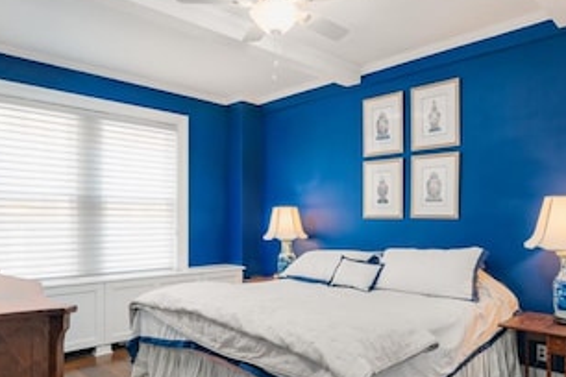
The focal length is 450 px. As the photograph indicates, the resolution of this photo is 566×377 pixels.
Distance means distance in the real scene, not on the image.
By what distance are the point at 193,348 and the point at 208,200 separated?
2.86m

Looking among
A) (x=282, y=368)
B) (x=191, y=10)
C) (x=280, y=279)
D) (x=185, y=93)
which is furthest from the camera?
(x=185, y=93)

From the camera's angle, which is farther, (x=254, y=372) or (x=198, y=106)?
(x=198, y=106)

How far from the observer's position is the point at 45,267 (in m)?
4.20

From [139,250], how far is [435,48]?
11.4 ft

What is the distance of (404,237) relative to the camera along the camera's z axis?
3934 millimetres

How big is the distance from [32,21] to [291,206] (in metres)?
2.81

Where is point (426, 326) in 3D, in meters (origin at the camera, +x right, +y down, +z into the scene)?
(0.79, 0.75, 2.34)

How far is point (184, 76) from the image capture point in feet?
15.4

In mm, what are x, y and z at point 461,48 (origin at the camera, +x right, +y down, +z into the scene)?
(1439, -1093, 3575)

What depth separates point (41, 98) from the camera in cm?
418

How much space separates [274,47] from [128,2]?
111 cm

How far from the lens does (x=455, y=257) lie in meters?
3.19

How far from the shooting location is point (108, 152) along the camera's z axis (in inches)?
181

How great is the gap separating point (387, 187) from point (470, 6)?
1.61 meters

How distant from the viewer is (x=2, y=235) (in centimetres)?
400

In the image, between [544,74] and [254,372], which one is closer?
[254,372]

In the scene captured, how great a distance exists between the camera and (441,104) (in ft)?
12.2

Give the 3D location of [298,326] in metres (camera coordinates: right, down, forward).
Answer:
(0.09, 0.67, 2.14)

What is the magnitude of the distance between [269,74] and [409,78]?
1413 millimetres

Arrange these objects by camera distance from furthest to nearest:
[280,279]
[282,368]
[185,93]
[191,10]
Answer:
1. [185,93]
2. [280,279]
3. [191,10]
4. [282,368]

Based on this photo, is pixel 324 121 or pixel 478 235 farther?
pixel 324 121

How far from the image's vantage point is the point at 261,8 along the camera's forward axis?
2437mm
